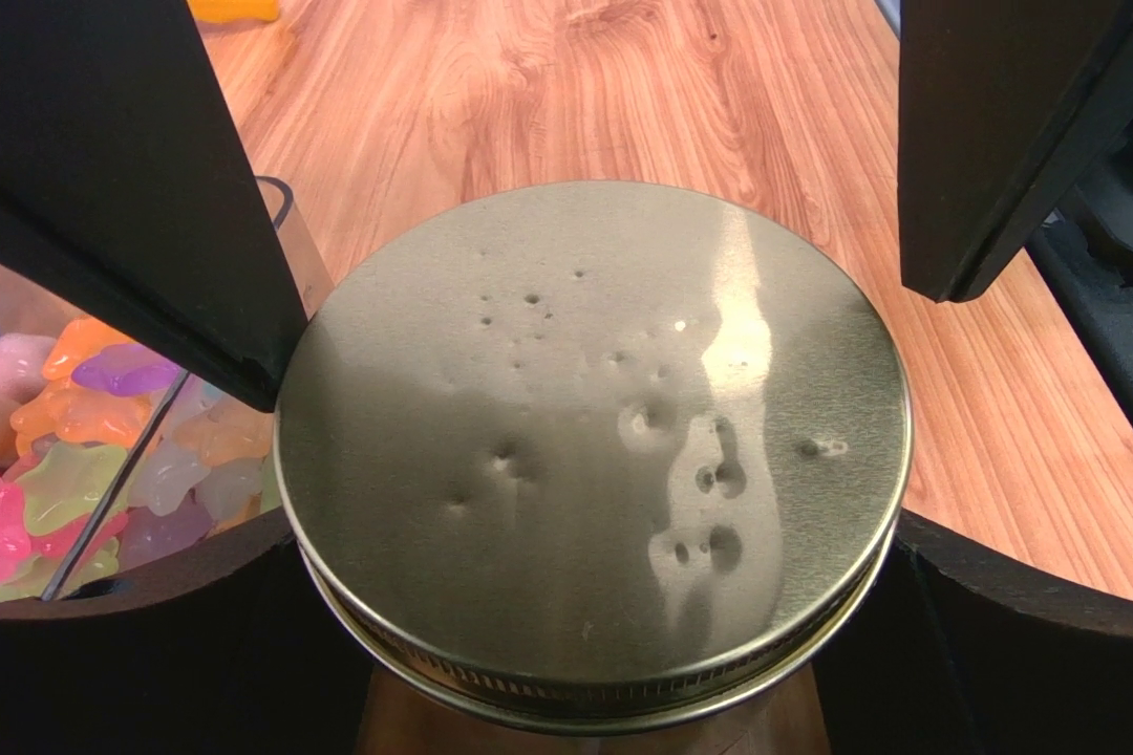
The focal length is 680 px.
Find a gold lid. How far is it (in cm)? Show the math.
Position in the image: (596, 457)
Edge pixels: (275, 468), (907, 468)
Apparent size = 907 - 275 = 632 px
Actual size ≈ 7.4 cm
Distance = focal length · actual size / apparent size = 680 · 7.4 / 632 = 8.0 cm
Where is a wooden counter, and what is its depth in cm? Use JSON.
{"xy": [627, 95], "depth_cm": 25.7}
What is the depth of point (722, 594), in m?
0.070
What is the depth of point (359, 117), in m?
0.261
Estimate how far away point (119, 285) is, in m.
0.068
